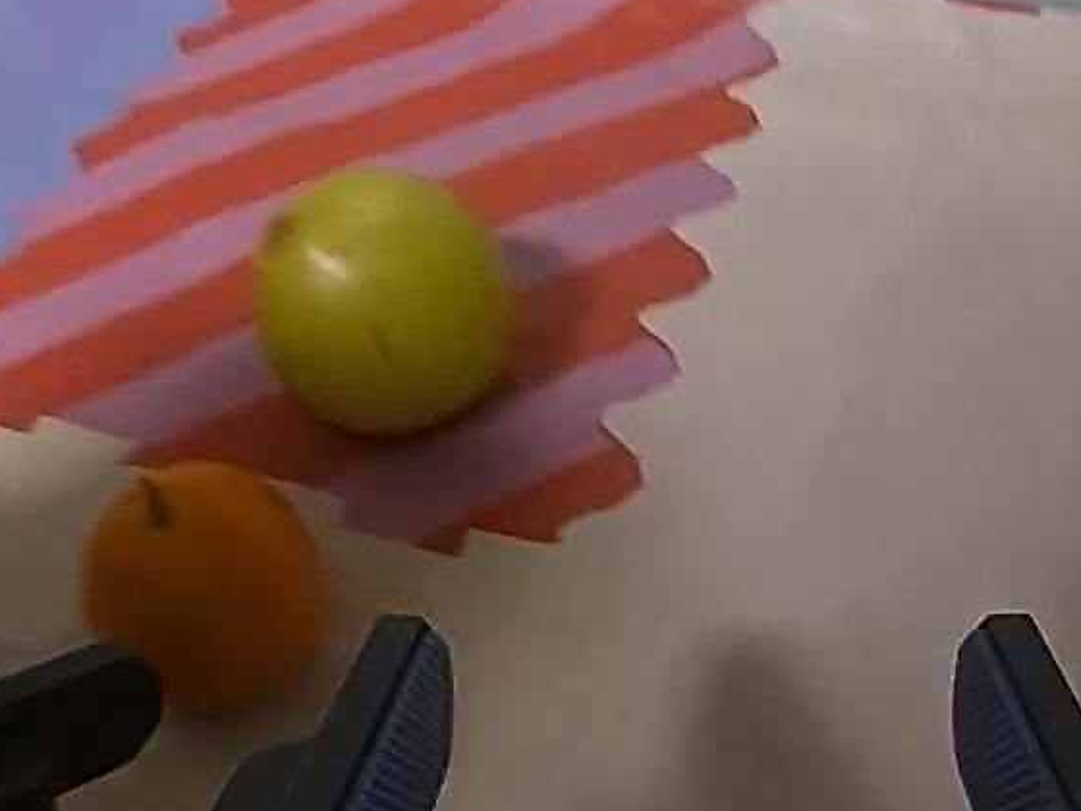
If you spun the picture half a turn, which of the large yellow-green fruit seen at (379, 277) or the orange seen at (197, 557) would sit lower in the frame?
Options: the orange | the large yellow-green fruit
the large yellow-green fruit
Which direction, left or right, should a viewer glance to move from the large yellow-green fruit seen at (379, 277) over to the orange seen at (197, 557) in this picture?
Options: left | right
left
